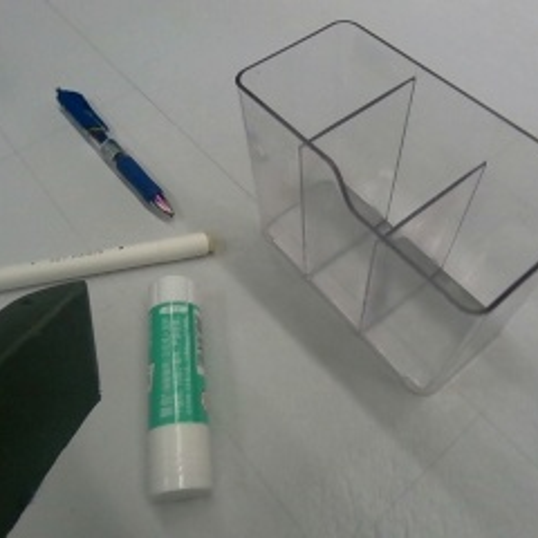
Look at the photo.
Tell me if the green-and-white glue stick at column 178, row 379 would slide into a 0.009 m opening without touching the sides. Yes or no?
No

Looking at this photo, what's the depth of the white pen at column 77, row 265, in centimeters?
25.8

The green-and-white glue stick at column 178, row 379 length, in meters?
0.096

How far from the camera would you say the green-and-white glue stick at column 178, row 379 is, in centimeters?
20.7

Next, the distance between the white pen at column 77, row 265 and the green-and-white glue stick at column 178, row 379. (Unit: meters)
0.096

